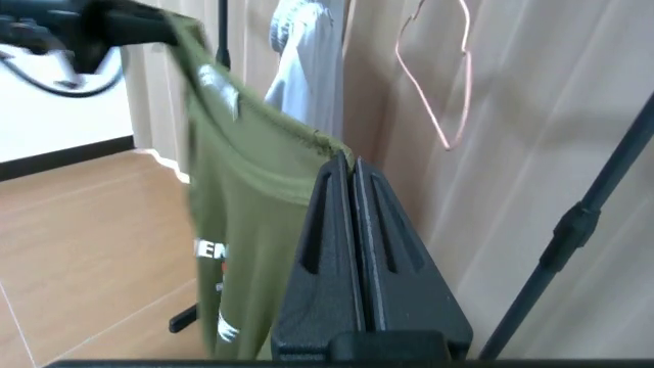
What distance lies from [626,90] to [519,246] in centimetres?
34.1

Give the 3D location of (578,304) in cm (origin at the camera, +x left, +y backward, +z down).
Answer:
(-52.1, -67.7, 24.1)

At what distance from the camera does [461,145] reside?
70.3 centimetres

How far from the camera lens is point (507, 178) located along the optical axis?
2.183ft

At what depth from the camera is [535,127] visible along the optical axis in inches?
23.66

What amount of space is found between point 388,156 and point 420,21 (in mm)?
302

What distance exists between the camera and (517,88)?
1.961 feet

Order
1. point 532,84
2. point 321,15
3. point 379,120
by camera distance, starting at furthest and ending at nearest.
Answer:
point 379,120 → point 532,84 → point 321,15

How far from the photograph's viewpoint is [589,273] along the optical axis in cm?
64.3

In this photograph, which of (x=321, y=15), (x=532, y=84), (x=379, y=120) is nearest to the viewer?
(x=321, y=15)

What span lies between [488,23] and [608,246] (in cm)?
46.2

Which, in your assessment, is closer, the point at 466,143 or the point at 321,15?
the point at 321,15

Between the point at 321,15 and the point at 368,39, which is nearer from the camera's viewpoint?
the point at 321,15

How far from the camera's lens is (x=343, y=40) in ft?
2.491

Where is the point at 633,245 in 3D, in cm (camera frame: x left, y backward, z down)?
(-54.6, -58.5, 10.5)

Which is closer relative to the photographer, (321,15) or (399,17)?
(321,15)

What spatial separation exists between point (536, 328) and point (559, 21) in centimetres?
63.5

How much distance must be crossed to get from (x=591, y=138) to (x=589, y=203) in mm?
268

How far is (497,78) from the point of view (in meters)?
0.612

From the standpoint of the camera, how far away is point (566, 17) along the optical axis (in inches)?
20.44

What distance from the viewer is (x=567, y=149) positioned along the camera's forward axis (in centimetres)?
58.5

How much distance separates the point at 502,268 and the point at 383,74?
0.508m

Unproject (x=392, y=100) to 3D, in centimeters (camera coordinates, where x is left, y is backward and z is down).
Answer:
(-15.4, -75.0, -19.3)
